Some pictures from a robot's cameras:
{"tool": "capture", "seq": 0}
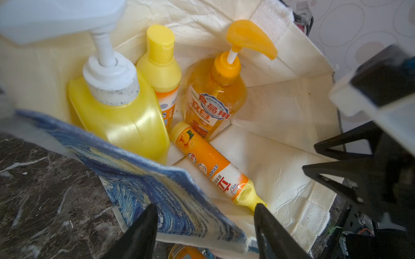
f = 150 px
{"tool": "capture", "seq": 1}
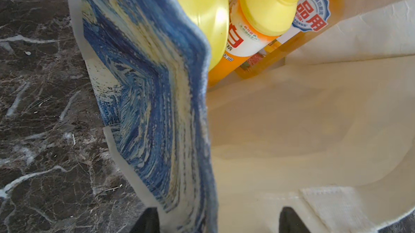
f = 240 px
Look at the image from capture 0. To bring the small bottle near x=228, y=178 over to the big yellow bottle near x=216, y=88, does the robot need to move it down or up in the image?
up
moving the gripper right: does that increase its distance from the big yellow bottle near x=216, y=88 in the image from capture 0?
no
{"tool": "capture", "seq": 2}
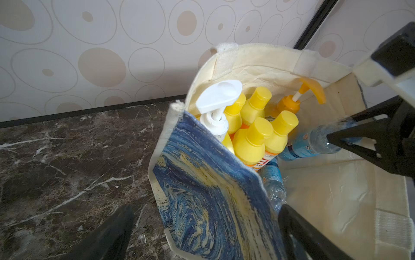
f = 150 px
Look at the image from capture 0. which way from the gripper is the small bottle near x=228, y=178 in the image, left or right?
right
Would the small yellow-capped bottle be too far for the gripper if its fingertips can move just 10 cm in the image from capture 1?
yes
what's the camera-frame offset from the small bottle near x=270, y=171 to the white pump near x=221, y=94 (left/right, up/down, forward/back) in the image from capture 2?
14.8 cm to the left, 12.8 cm up, 23.4 cm back
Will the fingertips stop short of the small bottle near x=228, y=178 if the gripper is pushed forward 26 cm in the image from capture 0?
no
